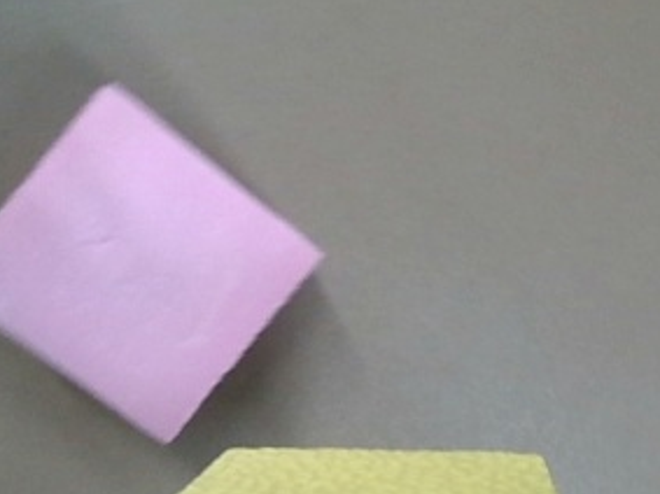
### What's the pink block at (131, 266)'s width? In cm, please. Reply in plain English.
The span of the pink block at (131, 266) from edge to edge is 6.2 centimetres.

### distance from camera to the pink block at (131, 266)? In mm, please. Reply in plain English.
The distance from the camera to the pink block at (131, 266) is 209 millimetres.

